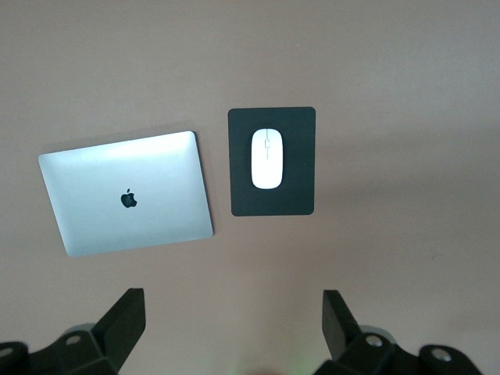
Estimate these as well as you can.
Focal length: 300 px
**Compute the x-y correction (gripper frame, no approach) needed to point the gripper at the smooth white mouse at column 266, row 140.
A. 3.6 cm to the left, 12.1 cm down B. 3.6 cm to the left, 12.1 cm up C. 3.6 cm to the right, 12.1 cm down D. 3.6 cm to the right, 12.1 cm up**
D

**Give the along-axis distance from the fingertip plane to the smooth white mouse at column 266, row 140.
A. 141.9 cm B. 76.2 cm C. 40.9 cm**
C

